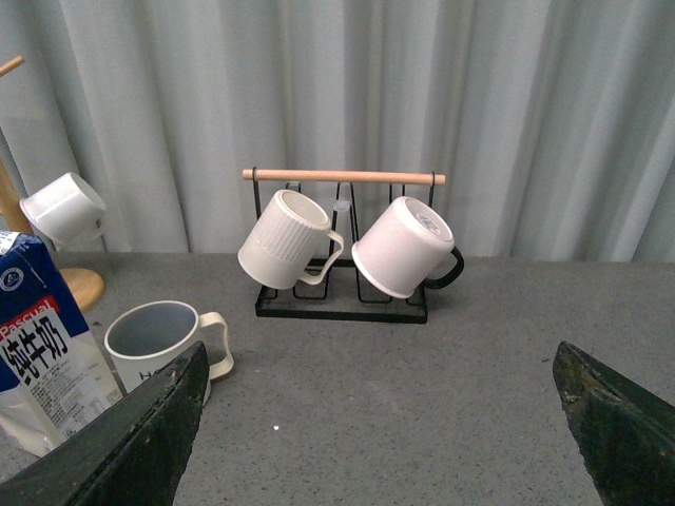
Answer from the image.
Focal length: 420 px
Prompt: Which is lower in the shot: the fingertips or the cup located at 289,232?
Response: the fingertips

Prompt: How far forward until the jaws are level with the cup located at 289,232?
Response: 34.7cm

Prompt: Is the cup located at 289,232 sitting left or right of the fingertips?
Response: left

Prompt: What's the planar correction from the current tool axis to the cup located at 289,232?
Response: left 6.4cm, down 14.2cm

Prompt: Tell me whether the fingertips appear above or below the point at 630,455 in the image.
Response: above

